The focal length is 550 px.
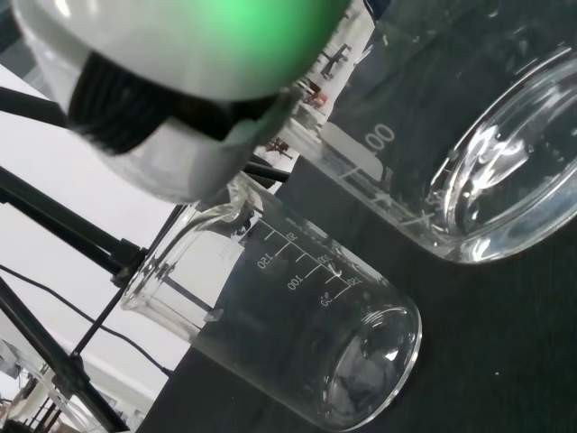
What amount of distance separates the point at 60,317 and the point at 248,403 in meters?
1.433

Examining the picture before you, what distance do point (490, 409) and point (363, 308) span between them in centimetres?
6.6

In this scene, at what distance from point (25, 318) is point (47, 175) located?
4.435 ft

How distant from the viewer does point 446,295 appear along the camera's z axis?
0.212 metres

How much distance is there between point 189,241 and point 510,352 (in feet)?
0.337

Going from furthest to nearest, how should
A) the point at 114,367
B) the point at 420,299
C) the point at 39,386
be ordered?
the point at 39,386 > the point at 114,367 > the point at 420,299

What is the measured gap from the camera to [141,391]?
2208 millimetres

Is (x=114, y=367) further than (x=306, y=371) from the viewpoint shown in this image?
Yes

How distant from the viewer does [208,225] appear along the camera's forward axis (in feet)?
0.573

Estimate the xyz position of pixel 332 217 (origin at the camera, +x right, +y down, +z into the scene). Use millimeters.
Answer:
(30, 0, 394)

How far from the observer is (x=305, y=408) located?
0.703ft

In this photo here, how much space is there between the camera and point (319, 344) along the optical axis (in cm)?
20.9

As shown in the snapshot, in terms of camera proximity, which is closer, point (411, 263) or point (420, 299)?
point (420, 299)

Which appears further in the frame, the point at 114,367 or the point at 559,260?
the point at 114,367

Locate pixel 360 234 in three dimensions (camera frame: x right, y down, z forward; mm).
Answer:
(41, 10, 328)

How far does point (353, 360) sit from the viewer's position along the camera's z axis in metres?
0.216

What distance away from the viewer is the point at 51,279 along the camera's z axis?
5.856ft

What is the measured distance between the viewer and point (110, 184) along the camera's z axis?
189.1 cm

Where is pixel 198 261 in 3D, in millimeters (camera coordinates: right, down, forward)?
(-30, 14, 179)

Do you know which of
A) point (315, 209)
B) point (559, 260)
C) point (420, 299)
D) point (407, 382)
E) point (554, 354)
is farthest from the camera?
point (315, 209)

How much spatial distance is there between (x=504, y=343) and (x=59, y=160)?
6.216 feet

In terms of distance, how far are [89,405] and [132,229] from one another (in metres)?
1.349

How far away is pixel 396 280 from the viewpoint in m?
0.254
